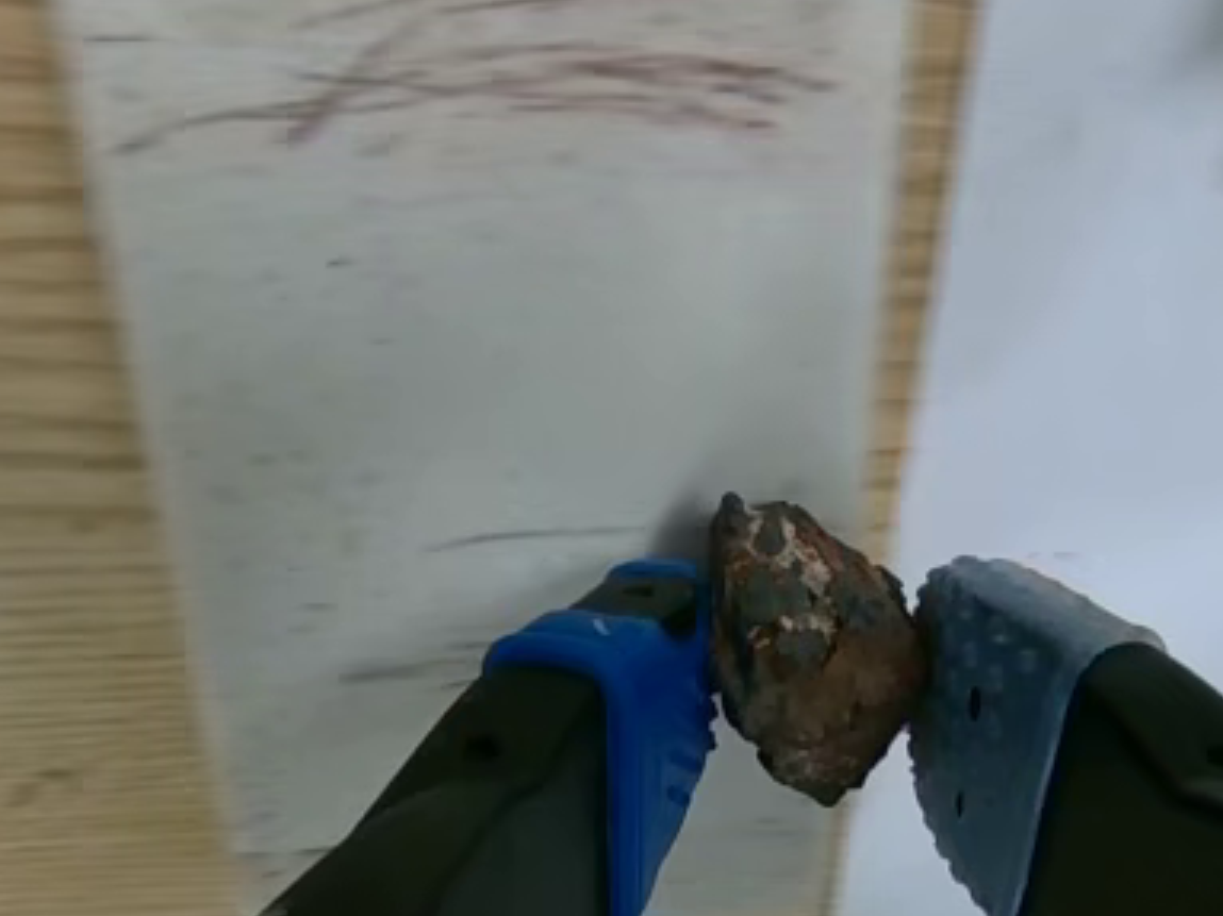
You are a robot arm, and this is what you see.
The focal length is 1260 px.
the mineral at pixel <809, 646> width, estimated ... 25 millimeters
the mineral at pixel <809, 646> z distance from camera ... 123 millimeters
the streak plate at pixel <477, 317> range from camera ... 99 millimeters
